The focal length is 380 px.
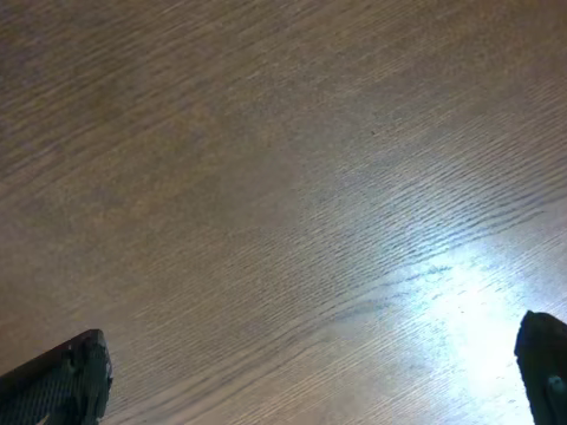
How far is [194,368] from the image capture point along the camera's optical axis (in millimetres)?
243

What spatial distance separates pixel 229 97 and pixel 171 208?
70 mm

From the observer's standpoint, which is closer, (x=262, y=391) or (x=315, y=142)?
(x=315, y=142)

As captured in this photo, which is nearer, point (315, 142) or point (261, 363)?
point (315, 142)

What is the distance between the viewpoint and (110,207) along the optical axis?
0.699 ft

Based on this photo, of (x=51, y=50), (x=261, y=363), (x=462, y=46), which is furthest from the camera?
(x=261, y=363)

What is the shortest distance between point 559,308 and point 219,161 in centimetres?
27.2

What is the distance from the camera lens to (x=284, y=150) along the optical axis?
221 mm

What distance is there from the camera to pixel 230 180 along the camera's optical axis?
220mm

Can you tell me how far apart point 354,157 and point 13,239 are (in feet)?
0.640

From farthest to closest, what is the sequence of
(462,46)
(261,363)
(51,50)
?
(261,363)
(462,46)
(51,50)

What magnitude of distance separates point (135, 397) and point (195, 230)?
0.114 meters

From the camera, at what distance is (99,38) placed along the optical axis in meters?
0.194

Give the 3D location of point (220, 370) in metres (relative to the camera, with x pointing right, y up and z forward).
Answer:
(-0.040, -0.101, 0.246)

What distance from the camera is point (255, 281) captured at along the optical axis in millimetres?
236

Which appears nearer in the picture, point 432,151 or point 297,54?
point 297,54

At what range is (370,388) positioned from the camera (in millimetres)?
269

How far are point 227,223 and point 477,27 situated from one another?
189mm

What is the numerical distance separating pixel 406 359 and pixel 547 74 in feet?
0.691

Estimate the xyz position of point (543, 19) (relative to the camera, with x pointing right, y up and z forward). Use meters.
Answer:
(0.160, 0.119, 0.229)

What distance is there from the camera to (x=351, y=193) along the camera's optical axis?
0.766ft

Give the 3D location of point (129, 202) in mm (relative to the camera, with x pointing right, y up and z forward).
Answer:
(-85, 6, 214)

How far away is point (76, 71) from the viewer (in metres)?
0.195
